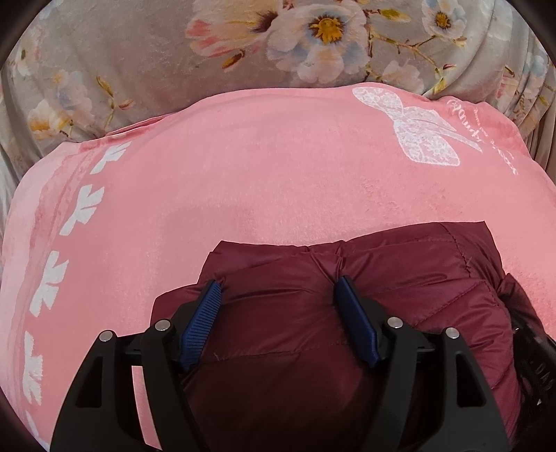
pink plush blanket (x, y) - (244, 167)
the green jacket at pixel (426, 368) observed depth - not found
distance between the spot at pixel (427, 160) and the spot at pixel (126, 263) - 386 mm
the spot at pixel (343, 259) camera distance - 139 mm
